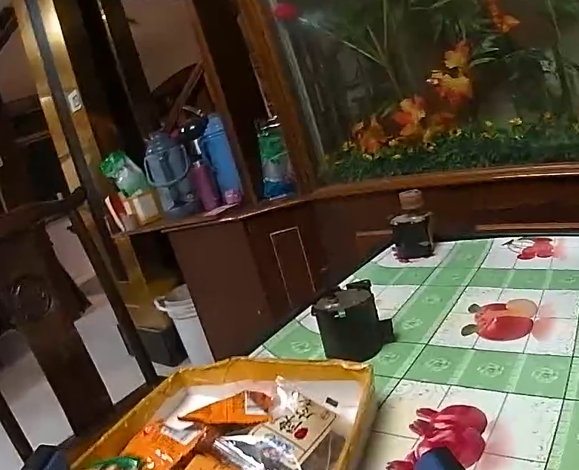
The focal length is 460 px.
Which is nearer to the camera, would you say: the spot at pixel <311, 93> or the spot at pixel <107, 151>?
=> The nearer one is the spot at pixel <311, 93>.
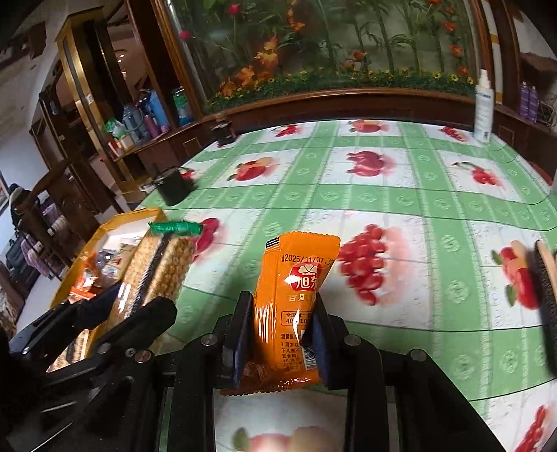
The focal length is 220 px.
Which is nearer to the camera, would you say: the spot at pixel <360, 152> or the spot at pixel <216, 101>?
=> The nearer one is the spot at pixel <360, 152>.
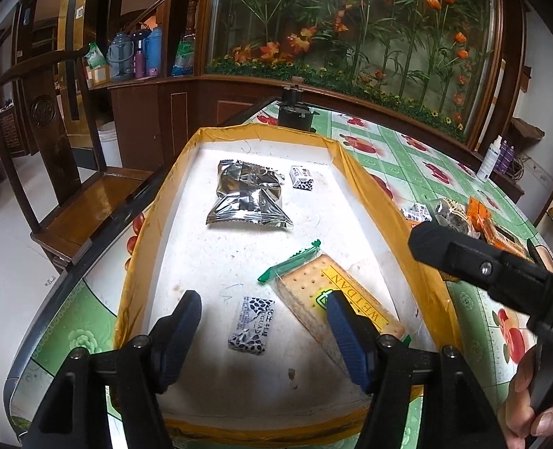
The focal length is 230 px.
Which is nearer to the camera, would you say: the spot at pixel <329, 125> or the spot at pixel <145, 277>?
=> The nearer one is the spot at pixel <145, 277>.
